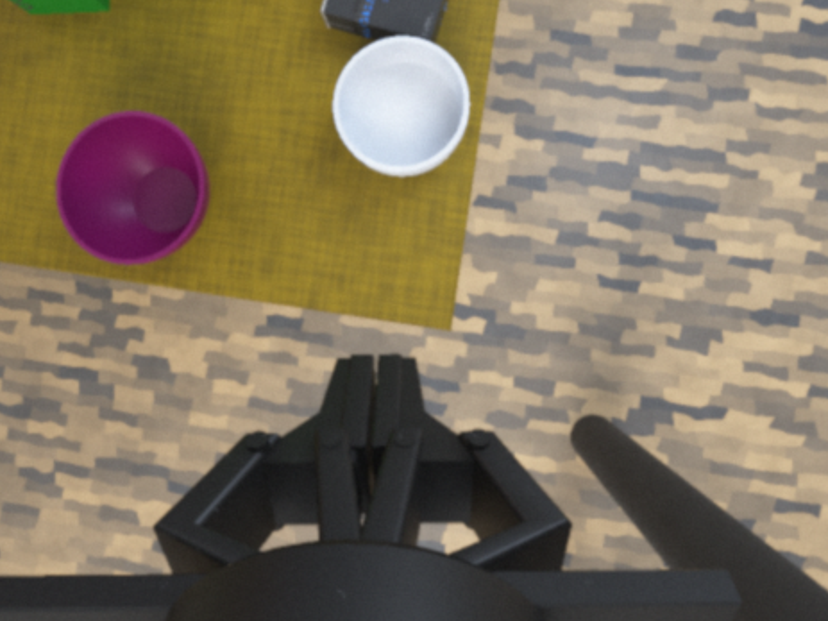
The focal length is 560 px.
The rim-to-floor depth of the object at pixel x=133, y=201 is 4.3 cm.
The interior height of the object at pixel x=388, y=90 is 2.6 cm.
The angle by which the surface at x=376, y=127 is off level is 0°.
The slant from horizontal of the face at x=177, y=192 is 0°.
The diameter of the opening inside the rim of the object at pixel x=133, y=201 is 9.3 cm.
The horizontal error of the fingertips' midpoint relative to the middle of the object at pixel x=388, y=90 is 15.1 cm.
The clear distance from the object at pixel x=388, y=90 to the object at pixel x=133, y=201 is 8.9 cm.
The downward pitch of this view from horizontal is 86°.
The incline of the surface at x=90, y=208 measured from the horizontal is 64°.
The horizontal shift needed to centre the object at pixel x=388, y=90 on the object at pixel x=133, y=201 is 18.1 cm.
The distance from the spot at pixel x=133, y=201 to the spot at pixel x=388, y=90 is 20.0 cm.
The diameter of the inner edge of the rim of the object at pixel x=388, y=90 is 8.2 cm.
